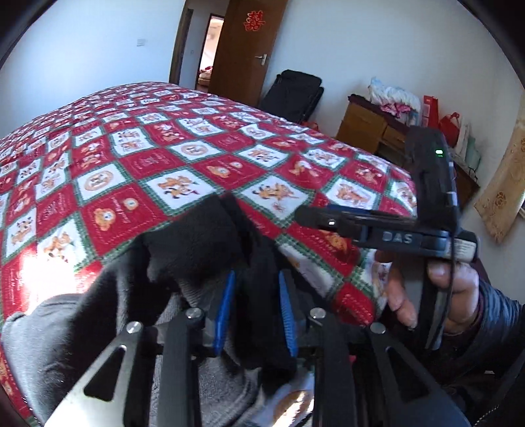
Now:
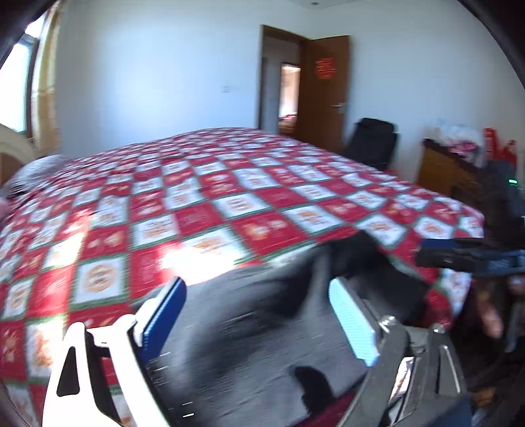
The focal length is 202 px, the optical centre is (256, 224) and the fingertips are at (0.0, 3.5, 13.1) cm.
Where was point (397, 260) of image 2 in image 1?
[287, 243]
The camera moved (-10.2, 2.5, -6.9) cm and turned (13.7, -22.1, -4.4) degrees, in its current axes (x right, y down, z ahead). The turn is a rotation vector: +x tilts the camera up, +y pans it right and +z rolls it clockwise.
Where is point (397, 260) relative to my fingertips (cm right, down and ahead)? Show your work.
In image 1: (287, 243)
Lens distortion: too large to triangulate
Depth: about 26.0 cm
Right of the camera: about 22.5 cm
Down from the camera: about 5.8 cm
Offset = (right, down, depth) - fingertips = (22.5, 5.8, 26.0) - (0.0, 3.5, 13.1) = (22.5, 2.3, 12.9) cm
Is that point where the fingertips would close? no
